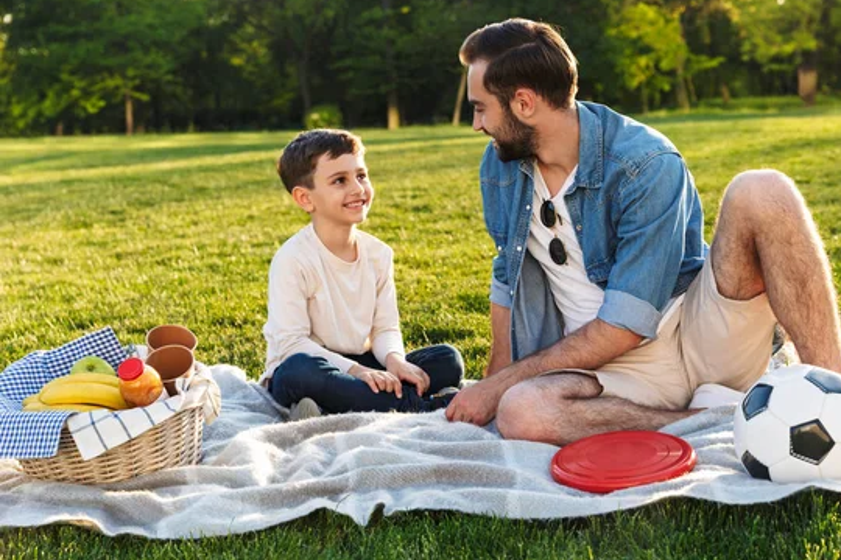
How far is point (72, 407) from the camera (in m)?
2.94
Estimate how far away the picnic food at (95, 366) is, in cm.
323.4
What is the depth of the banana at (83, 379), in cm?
304.3
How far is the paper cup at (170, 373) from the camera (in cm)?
337.3
